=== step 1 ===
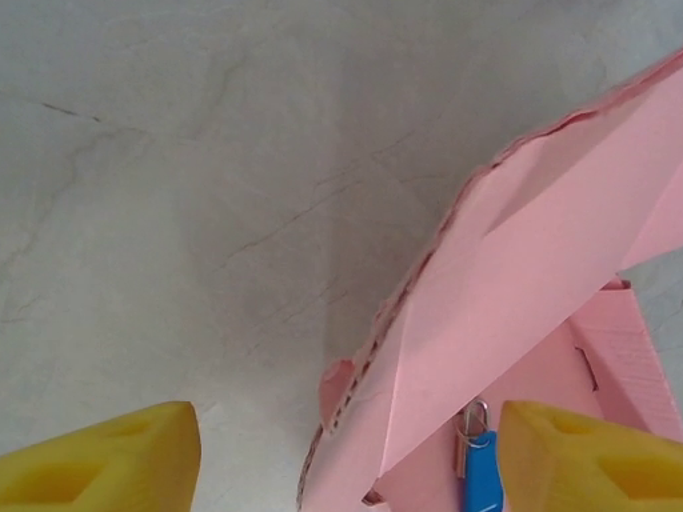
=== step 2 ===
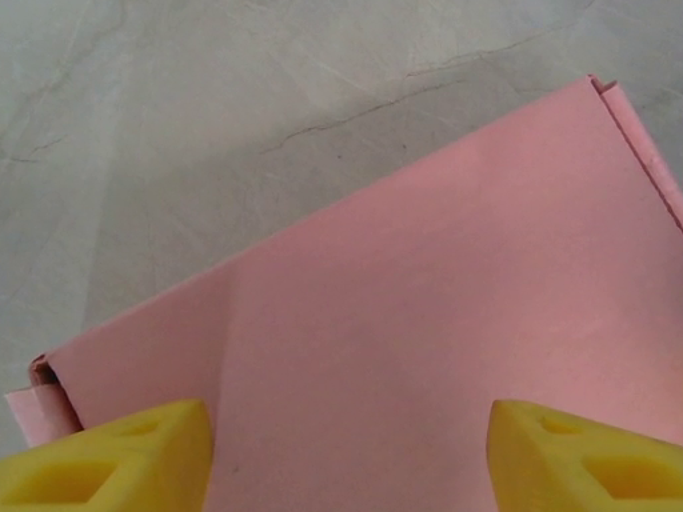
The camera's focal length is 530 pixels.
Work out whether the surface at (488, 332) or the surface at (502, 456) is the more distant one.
The surface at (488, 332) is more distant.
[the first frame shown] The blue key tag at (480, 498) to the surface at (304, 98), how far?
approx 18.5 cm
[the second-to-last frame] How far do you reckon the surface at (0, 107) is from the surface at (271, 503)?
That's roughly 16.4 cm.
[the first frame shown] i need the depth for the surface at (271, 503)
That's 19.7 cm.
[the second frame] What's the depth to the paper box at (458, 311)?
The depth is 11.4 cm.
